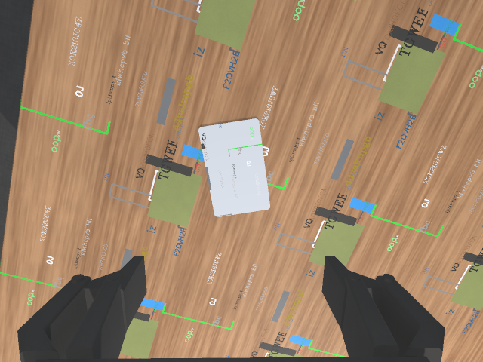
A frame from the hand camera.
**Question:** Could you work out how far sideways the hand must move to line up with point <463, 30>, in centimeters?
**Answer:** Close to 19.1 cm to the right.

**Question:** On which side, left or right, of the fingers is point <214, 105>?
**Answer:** Pretty sure it's left.

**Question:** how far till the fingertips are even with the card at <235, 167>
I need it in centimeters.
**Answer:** Looks like 11.8 cm.

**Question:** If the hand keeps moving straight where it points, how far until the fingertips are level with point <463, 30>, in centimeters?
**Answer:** About 12.0 cm along the axis.

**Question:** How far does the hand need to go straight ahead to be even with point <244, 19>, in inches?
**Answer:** 4.6 in along the approach axis.

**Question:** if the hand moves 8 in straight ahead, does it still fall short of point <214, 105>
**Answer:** No.

